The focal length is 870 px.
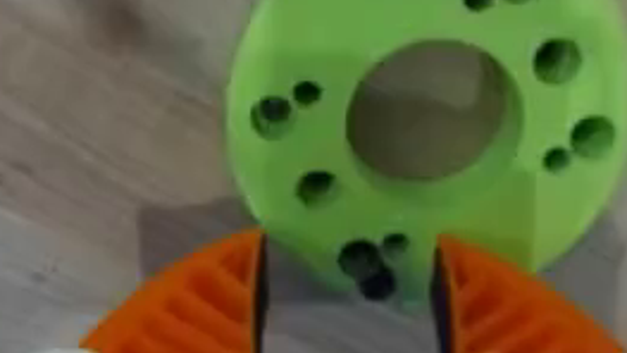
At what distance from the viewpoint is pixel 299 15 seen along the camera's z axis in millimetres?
184

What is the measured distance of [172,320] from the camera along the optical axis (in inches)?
5.82

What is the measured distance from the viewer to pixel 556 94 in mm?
189

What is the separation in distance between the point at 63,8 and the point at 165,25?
23 millimetres

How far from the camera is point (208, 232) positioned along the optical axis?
0.714ft

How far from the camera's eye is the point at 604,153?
19.5cm

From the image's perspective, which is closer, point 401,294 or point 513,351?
point 513,351

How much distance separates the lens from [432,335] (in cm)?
23.0

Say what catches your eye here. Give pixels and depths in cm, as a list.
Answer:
- small dark screw (382,277): 20.7 cm

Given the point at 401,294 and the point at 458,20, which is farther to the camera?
the point at 401,294

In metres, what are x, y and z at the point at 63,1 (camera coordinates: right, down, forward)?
(-0.056, -0.039, 0.200)

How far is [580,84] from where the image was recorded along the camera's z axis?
189 mm

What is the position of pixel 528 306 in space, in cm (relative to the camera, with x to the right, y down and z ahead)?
(3.7, 2.3, 14.9)

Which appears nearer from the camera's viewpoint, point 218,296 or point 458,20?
point 218,296

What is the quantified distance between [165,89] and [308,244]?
4.9 centimetres

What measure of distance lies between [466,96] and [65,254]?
10.6 cm

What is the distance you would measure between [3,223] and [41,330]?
0.031 metres

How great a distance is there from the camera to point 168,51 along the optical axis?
8.04 inches
